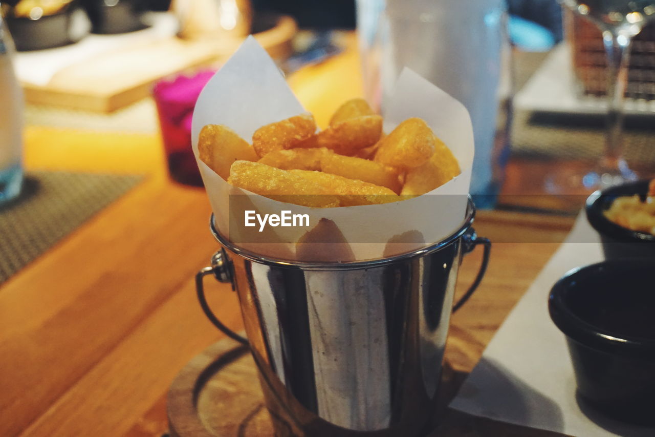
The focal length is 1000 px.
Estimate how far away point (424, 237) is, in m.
0.328
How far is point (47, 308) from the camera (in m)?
0.448
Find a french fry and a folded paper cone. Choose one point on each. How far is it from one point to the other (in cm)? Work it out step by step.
French fry: pixel (281, 184), depth: about 32.3 cm
Folded paper cone: pixel (356, 225), depth: about 31.9 cm
Offset across the image: about 2.8 cm
Depth offset = 32.3 - 31.9 = 0.4 cm
Distance = sqrt(offset across the image^2 + depth offset^2) = sqrt(2.8^2 + 0.4^2) = 2.8 cm
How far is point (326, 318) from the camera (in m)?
0.330
